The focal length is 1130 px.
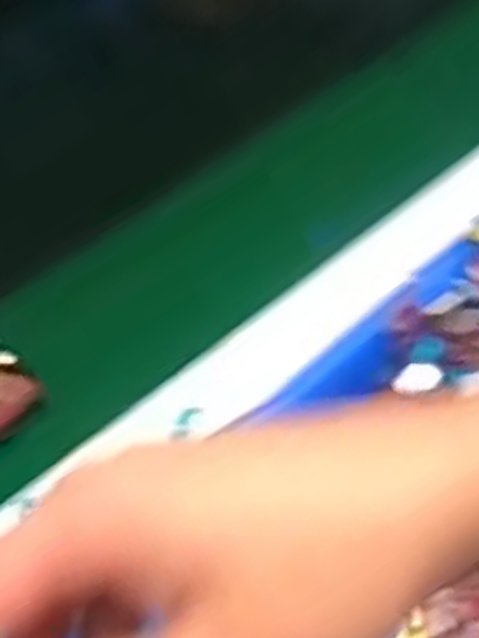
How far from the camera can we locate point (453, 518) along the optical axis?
9.51 inches

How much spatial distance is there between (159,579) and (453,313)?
23.5cm

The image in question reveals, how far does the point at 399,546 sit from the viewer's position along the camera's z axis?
24.2cm

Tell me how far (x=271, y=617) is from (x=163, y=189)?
81.6 centimetres

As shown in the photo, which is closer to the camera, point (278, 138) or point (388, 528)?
point (388, 528)

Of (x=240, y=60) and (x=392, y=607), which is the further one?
(x=240, y=60)

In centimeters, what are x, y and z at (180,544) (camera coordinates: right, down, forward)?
(-1.3, 5.0, 24.8)

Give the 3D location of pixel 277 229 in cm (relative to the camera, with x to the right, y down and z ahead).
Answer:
(3.5, -8.0, 104.8)

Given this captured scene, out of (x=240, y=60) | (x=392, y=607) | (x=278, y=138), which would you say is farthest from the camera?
(x=240, y=60)

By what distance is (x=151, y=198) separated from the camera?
40.48 inches

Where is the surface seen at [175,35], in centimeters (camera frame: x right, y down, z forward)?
(-6.6, -30.3, 127.2)

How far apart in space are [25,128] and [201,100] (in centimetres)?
48.7

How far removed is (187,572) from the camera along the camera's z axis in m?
0.246

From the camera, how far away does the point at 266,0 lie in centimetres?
172.9

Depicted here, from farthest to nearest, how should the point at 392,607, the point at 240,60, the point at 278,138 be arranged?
the point at 240,60 > the point at 278,138 > the point at 392,607

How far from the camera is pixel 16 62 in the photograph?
852 millimetres

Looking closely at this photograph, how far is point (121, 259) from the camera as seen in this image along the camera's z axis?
1034 millimetres

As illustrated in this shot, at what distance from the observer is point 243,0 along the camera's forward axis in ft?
5.523

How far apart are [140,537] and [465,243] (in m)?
0.256

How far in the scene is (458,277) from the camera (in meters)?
0.464

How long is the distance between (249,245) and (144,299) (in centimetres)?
10.8

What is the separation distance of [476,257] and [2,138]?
0.499 m

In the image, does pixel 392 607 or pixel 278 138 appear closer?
pixel 392 607
